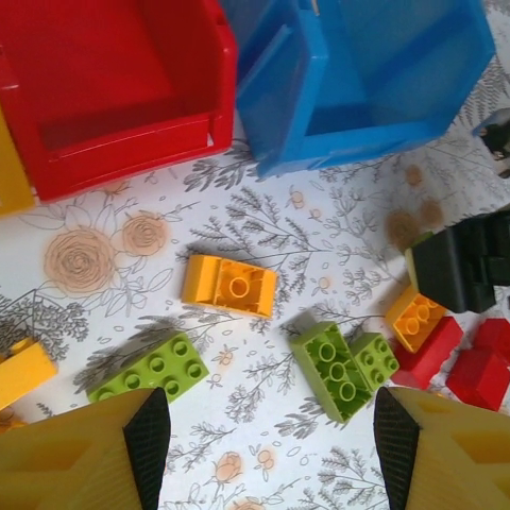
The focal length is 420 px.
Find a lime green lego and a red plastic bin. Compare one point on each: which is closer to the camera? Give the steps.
Lime green lego: pixel (374, 358), depth ≈ 30.4 cm
Red plastic bin: pixel (115, 89), depth ≈ 26.9 cm
Comparison: 26.9 < 30.4
Closer to the camera: red plastic bin
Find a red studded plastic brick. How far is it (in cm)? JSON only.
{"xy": [497, 337], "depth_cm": 36.4}
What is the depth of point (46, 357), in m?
0.21
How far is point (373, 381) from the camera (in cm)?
30.3
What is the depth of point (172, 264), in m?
0.27
